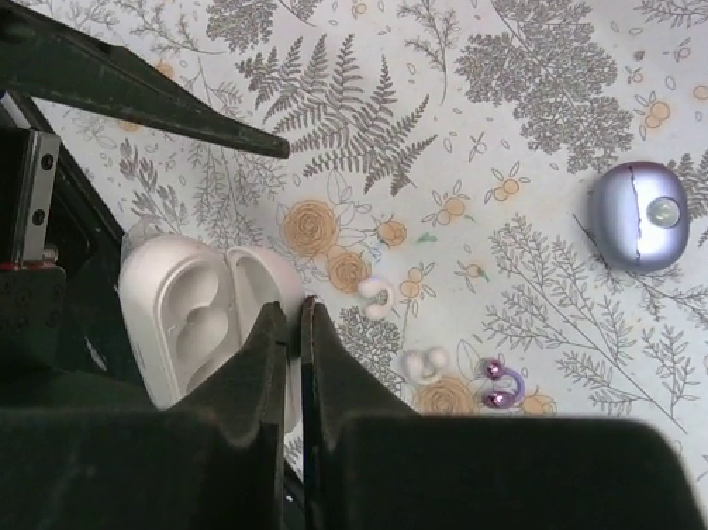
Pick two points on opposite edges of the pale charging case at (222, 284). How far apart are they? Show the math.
Actual size ≈ 4.3 cm
Opposite edges: (129, 340), (275, 254)
Apparent size = √((275 − 129)² + (340 − 254)²) = 169 px
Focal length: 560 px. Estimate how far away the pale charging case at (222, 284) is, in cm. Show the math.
Distance = focal length × actual size ÷ apparent size = 560 × 4.3 ÷ 169 = 14.2 cm
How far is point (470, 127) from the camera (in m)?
0.361
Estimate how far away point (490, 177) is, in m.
0.355
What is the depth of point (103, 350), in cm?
42.8
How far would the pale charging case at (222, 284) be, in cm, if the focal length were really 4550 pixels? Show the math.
Distance = focal length × actual size ÷ apparent size = 4550 × 4.3 ÷ 169 = 115.8 cm
